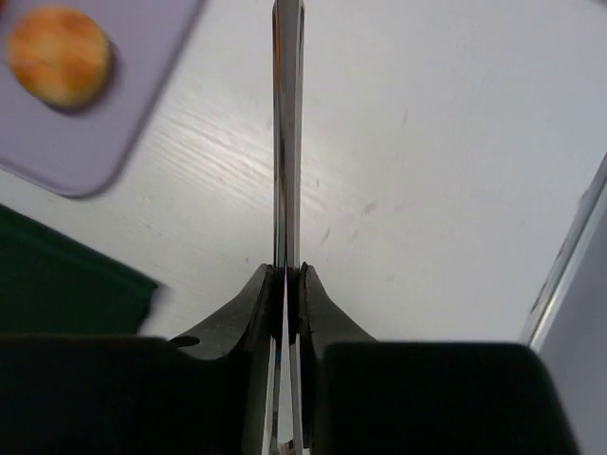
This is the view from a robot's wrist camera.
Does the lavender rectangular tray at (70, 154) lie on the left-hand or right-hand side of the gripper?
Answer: Left!
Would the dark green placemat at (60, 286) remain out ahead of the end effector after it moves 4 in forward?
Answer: No
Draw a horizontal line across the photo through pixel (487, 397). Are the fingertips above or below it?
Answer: The fingertips appear above pixel (487, 397) in the photo.
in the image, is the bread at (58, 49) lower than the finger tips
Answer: No.
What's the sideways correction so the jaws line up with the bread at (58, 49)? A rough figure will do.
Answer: Close to 6 in left.
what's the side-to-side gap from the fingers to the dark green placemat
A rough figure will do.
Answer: Roughly 7 in left for the dark green placemat.
